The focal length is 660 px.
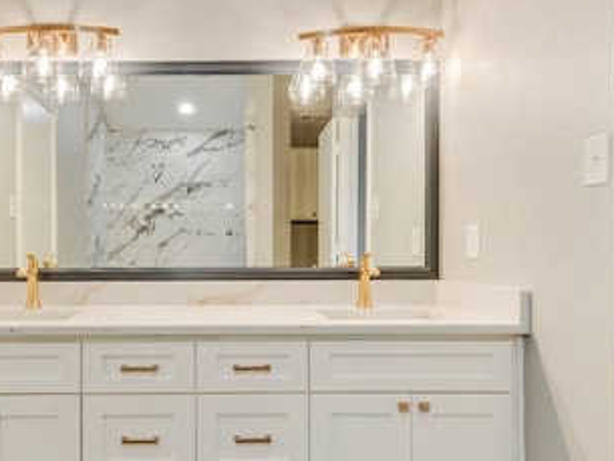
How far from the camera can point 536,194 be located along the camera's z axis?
1.99 metres

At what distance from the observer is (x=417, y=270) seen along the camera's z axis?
261 cm

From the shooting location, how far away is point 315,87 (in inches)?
101

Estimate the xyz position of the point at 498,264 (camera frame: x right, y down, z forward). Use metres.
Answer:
(0.58, 0.11, 2.23)

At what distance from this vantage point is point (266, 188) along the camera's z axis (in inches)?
100

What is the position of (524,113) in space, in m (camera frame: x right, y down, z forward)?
(0.61, -0.34, 2.07)

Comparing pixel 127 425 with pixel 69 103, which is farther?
pixel 69 103

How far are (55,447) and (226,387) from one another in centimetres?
53

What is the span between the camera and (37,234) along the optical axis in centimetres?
239

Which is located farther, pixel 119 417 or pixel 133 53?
pixel 133 53

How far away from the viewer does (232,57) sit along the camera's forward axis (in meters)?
2.52

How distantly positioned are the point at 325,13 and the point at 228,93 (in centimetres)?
47

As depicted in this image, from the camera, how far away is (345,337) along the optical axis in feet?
6.53

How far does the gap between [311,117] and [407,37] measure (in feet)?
1.56

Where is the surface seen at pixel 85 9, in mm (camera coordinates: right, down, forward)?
(-833, -834, 2404)

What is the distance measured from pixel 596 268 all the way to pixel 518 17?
2.70 ft

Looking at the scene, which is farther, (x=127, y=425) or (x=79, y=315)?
(x=79, y=315)

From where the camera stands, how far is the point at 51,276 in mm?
2370

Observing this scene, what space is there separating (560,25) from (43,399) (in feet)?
5.70

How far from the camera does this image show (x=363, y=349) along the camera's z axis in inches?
78.6

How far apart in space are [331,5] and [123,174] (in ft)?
3.31
